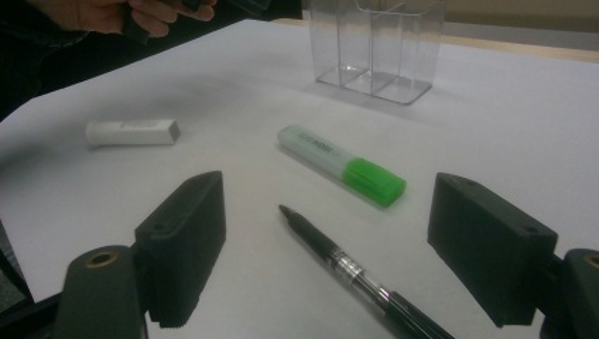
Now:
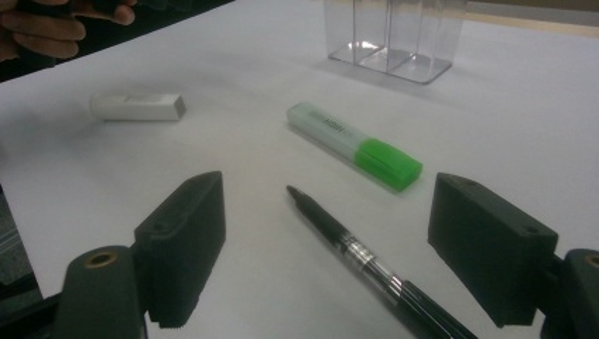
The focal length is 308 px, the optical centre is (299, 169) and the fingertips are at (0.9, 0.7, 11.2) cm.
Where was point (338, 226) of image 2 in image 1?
[328, 242]
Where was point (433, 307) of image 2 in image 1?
[418, 316]
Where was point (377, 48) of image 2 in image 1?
[362, 71]
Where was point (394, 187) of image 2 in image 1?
[381, 203]
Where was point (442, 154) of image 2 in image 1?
[426, 170]
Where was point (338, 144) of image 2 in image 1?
[327, 164]
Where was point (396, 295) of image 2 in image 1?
[384, 306]
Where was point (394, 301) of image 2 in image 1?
[383, 312]
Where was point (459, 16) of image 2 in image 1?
[436, 39]
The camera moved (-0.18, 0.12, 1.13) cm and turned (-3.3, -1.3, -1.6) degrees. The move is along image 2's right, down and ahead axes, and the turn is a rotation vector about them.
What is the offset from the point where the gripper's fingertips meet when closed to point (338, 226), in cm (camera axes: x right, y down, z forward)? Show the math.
Match in image 1: (328, 242)
Lens distortion: small
With the camera's turn undone = (328, 242) rotated by (3.3, 1.3, 1.6) degrees = (333, 225)
Disparity in x = 333 - 338 = -5 px, too small to triangulate
Estimated depth ≈ 17.3 cm
Right of the camera = (x - centre x) · depth / focal length = (338 - 299) · 17.3 / 308 = 2.2 cm
Down from the camera = (y - centre y) · depth / focal length = (226 - 169) · 17.3 / 308 = 3.2 cm
From the fingertips = (right, down, depth) - fingertips = (2.2, 3.2, 17.3) - (0.9, 0.7, 11.2) = (1.3, 2.5, 6.1) cm
Between the fingers? no
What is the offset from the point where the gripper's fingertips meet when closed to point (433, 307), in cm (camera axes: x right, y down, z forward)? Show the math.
Match in image 1: (418, 316)
Lens distortion: small
With the camera's turn undone = (418, 316) rotated by (3.3, 1.3, 1.6) degrees = (419, 299)
Disparity in x = 419 - 433 = -14 px
Pixels from centre = 419 - 299 = 120 px
Depth = (focal length · move right - pixels from centre · move ahead) / disparity = (308 · (-0.18) - 120 · 1.13) / (-14) = (-55.44 - 135.6) / (-14) = -191.04 / (-14) = 13.6 cm
Right of the camera = (x - centre x) · depth / focal length = (433 - 299) · 13.6 / 308 = 5.9 cm
Down from the camera = (y - centre y) · depth / focal length = (307 - 169) · 13.6 / 308 = 6.1 cm
From the fingertips = (right, down, depth) - fingertips = (5.9, 6.1, 13.6) - (0.9, 0.7, 11.2) = (5.0, 5.4, 2.4) cm
Between the fingers? no
